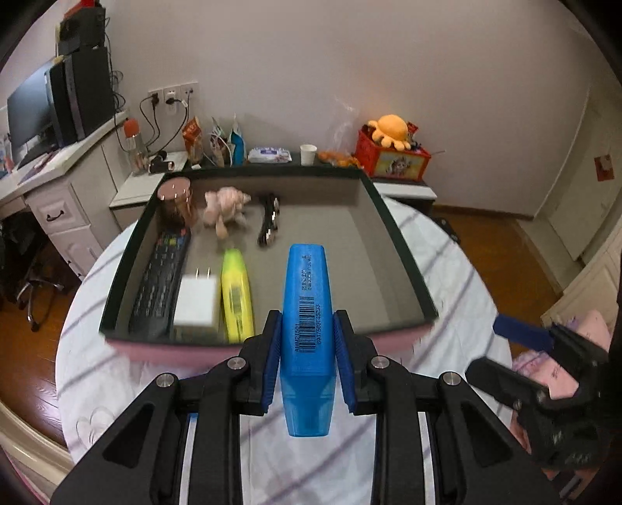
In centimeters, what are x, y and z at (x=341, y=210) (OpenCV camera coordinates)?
(5.1, -6.5, 33.4)

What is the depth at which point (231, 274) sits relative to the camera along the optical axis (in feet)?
0.73

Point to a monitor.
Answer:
(27, 113)

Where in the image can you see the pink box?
[223, 352]

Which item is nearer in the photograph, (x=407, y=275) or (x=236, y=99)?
(x=407, y=275)

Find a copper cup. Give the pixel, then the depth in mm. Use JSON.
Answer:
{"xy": [175, 198], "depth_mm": 247}

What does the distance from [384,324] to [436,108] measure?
1323 millimetres

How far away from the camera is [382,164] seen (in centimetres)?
99.1

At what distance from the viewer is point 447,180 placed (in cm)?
137.6

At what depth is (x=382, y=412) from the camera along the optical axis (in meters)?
0.06

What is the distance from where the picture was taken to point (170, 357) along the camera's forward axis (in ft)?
0.52

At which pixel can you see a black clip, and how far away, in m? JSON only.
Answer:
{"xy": [268, 225], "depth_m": 0.278}

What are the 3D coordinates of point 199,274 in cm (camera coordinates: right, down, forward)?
(-11.4, 2.0, 23.9)

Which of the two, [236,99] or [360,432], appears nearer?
[360,432]

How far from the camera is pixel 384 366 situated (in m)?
0.08

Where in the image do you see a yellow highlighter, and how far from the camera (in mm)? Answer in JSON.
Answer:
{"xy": [235, 291], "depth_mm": 214}

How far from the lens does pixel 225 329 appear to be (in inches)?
8.06

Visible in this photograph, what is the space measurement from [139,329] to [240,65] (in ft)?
3.42

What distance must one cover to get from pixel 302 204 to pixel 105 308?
273mm

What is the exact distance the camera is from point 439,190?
1430 mm

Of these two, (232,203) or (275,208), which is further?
(275,208)

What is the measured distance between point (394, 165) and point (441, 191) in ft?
2.27

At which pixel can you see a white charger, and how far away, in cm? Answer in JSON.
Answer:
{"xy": [196, 301], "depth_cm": 19.5}
